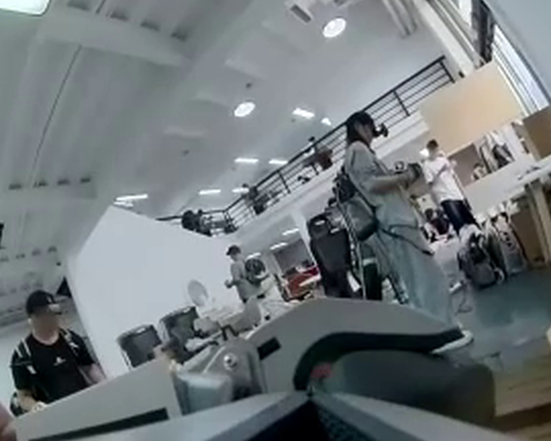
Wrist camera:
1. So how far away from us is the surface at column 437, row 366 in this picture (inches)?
Close to 4.8 in.
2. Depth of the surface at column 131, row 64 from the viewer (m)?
1.923 m, roughly.
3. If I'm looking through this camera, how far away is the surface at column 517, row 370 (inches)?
Maybe 40.2 in.
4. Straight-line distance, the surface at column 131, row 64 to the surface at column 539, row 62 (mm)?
I'd say 2814 mm.
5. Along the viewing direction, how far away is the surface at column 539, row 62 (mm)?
Roughly 1575 mm.
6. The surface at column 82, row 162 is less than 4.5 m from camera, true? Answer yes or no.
Yes.
